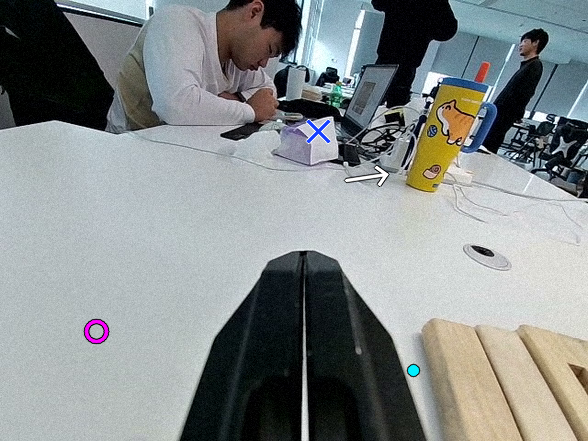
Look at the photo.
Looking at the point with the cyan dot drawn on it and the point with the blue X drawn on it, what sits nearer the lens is the point with the cyan dot drawn on it.
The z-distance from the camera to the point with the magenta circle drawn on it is 7.0 in.
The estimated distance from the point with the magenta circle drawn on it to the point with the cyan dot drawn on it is 8.4 in.
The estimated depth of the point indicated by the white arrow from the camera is 26.1 in.
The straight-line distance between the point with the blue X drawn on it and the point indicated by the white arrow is 7.5 in.
